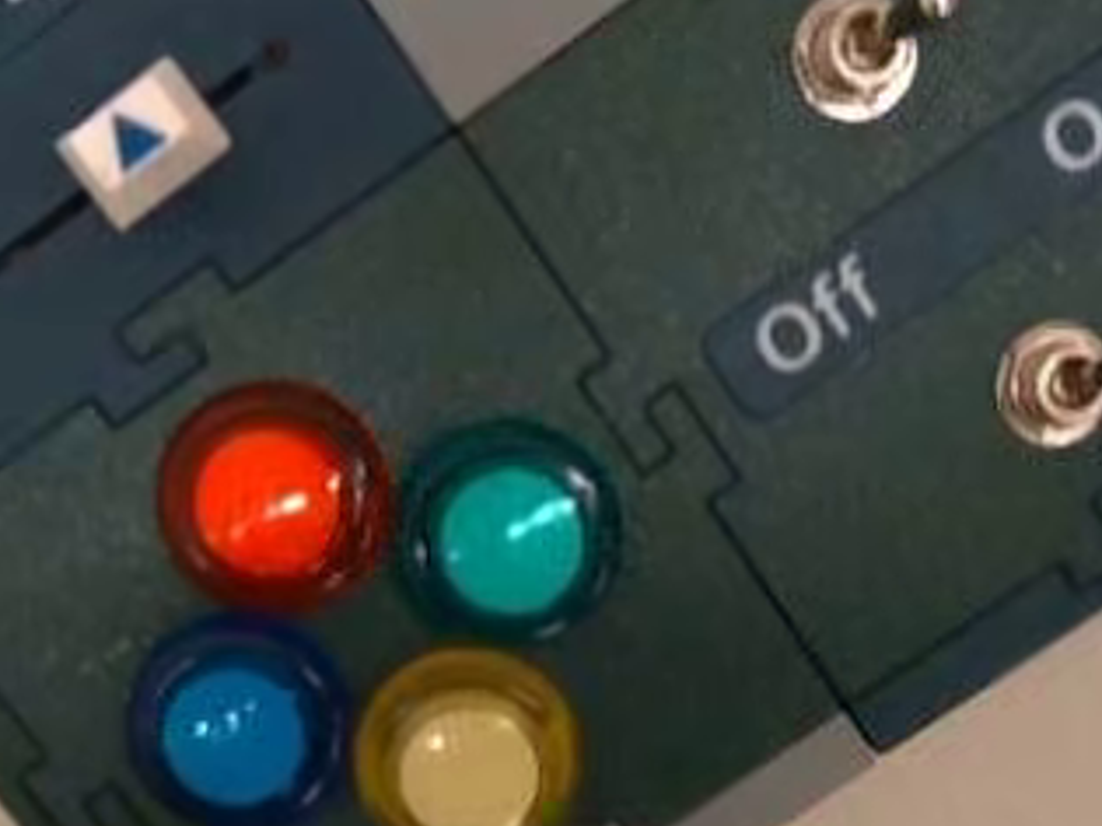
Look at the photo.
Relative to the yellow button near (467, 764), the red button near (281, 495) is on the left in the image.
Carrying the toggle switches near (1068, 383) to the yellow button near (467, 764) means a horizontal move to the left in the frame.
The way the red button near (281, 495) must go, vertically in the frame, to land at the yellow button near (467, 764) is down.
Sliding the yellow button near (467, 764) over to the toggle switches near (1068, 383) would move it in the image in this vertical direction: up.
